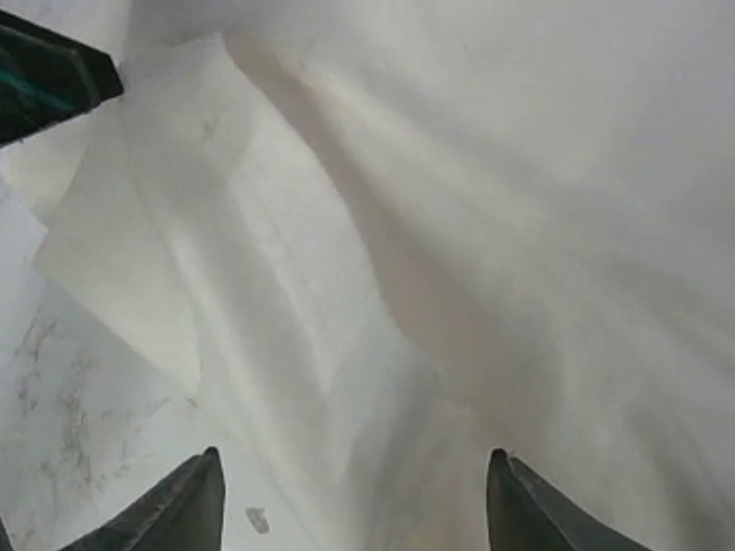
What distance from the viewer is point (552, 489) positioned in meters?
0.122

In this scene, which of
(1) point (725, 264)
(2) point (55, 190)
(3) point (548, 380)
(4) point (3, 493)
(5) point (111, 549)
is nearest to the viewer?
(5) point (111, 549)

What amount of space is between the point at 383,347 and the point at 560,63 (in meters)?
0.075

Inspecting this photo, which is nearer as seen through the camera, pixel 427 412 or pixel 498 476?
pixel 498 476

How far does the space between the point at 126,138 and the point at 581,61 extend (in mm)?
138

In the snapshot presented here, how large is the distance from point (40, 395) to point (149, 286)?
0.400ft

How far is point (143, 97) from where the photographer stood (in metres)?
0.251

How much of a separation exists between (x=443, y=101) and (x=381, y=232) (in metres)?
0.035

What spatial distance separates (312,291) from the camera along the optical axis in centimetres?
20.7

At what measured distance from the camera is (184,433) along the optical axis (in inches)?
10.50

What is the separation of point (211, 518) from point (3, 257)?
27.5 cm

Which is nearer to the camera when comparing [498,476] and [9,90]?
[498,476]

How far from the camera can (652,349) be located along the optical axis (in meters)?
0.163

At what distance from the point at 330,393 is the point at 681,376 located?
0.268 ft

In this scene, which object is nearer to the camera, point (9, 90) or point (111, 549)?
point (111, 549)

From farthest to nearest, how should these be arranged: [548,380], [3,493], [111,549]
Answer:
[3,493] → [548,380] → [111,549]

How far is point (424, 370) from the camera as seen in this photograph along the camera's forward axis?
0.186 meters

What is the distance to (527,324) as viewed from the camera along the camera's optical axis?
183mm

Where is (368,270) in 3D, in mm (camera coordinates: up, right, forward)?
(1, 0, 200)

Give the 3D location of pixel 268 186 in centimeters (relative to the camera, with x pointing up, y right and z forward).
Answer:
(2.3, -2.6, 21.9)

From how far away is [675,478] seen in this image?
15.8 centimetres

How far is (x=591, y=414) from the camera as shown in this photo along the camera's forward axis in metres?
0.171

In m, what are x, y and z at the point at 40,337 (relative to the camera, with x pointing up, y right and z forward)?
(-0.026, -0.136, 0.338)
